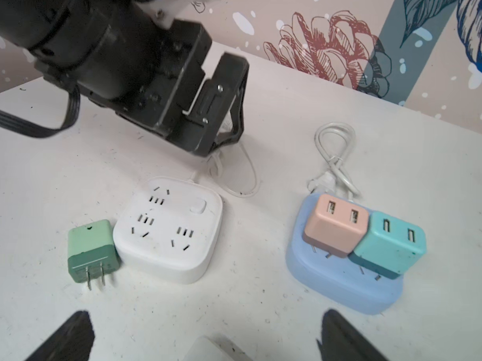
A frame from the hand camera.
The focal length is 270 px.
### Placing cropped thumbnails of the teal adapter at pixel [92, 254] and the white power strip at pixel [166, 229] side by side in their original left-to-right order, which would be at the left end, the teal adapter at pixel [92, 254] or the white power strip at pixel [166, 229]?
The teal adapter.

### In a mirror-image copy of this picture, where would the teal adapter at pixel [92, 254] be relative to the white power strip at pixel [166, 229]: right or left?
Right.

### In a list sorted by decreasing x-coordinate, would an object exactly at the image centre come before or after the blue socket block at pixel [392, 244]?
After.

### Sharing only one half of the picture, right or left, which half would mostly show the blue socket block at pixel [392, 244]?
Right.

